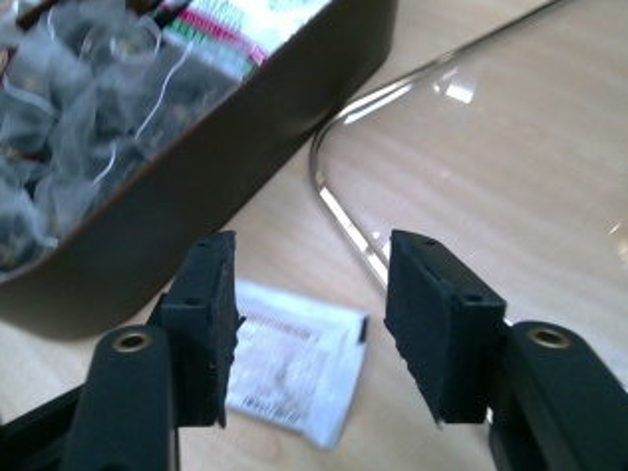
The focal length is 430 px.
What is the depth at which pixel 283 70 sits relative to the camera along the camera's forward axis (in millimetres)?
162

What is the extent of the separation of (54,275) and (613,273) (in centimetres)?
20.4

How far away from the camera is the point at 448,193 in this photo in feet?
0.650

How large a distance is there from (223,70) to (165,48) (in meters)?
0.025

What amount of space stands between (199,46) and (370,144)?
90 mm

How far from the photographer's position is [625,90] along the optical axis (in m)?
0.222

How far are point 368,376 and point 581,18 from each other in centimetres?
22.6

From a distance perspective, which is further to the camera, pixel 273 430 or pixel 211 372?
pixel 273 430

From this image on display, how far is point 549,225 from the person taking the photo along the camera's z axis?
19.0 centimetres

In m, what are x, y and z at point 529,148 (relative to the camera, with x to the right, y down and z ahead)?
(0.099, -0.040, 0.208)

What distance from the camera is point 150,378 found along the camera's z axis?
58 millimetres

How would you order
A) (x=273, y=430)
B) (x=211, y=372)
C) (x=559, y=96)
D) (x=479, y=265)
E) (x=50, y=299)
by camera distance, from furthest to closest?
1. (x=559, y=96)
2. (x=479, y=265)
3. (x=273, y=430)
4. (x=50, y=299)
5. (x=211, y=372)

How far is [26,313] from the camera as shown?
0.134m

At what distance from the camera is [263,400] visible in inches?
6.26

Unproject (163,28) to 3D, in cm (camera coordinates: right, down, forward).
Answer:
(-6.8, -9.4, 18.9)

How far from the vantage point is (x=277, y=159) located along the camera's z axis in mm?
197

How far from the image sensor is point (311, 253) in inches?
7.33

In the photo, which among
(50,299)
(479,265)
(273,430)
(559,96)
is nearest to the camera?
(50,299)

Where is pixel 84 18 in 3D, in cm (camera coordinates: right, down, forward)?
(-9.8, -9.3, 17.5)

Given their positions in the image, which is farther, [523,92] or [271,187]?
[523,92]

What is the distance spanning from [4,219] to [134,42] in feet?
0.286

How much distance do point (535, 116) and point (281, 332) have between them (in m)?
0.160

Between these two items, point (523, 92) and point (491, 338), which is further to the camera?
point (523, 92)
